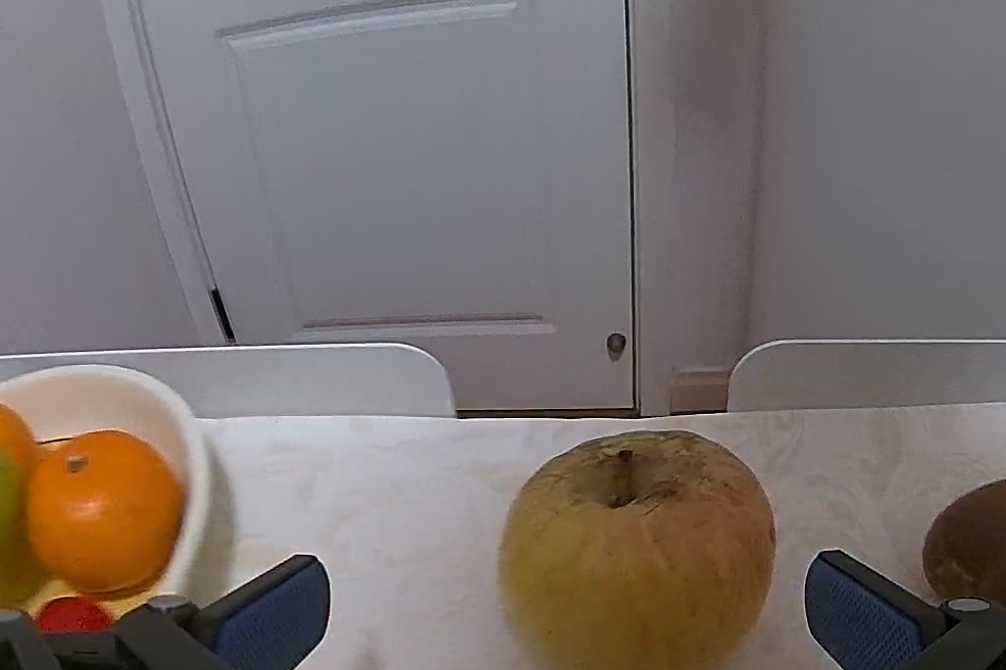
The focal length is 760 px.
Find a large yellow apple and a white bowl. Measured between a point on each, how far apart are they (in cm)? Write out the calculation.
Large yellow apple: pixel (637, 554), depth: about 17.2 cm
White bowl: pixel (58, 402), depth: about 28.2 cm
Gap across the image: about 24.3 cm
Depth gap = 28.2 - 17.2 = 11.0 cm
Total distance = sqrt(gap across the image^2 + depth gap^2) = sqrt(24.3^2 + 11.0^2) = 26.7 cm
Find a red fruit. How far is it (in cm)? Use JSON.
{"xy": [76, 609], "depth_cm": 19.1}
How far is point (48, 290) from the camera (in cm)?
91.6
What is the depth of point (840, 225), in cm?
71.8
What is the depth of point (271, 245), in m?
1.249
